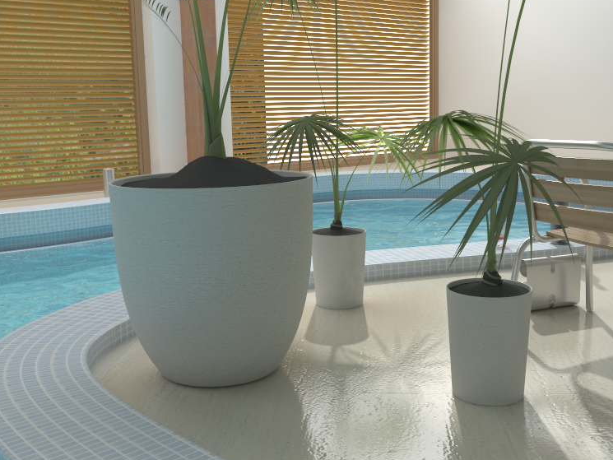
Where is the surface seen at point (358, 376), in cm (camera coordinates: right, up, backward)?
(17, -47, -237)

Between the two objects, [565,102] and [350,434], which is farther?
[565,102]

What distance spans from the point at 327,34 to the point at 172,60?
297cm

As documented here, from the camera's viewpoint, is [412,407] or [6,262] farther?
[6,262]

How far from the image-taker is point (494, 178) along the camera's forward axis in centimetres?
176

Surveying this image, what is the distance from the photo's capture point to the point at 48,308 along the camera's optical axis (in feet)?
14.1

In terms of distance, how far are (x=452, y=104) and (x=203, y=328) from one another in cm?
1031

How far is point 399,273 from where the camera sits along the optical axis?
3725 millimetres

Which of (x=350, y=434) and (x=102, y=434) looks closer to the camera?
(x=102, y=434)

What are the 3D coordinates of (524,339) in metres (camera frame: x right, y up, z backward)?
(0.63, -0.31, -2.10)

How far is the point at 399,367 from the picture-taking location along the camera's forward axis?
2444 mm

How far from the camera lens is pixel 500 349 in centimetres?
207

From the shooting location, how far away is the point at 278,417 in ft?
6.79

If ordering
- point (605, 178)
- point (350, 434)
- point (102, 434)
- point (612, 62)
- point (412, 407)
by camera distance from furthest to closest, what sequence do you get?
point (612, 62)
point (605, 178)
point (412, 407)
point (350, 434)
point (102, 434)

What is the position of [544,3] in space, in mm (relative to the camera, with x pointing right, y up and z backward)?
(3391, 3227, -10385)

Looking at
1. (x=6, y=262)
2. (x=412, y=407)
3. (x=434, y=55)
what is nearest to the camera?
(x=412, y=407)

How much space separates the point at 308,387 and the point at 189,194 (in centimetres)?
72

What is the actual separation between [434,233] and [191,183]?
4565 millimetres

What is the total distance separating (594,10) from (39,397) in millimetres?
9703

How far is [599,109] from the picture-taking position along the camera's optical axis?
9.97 meters

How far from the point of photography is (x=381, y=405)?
2138 millimetres

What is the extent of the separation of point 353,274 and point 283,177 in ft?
2.63

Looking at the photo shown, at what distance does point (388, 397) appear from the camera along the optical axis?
7.19 feet
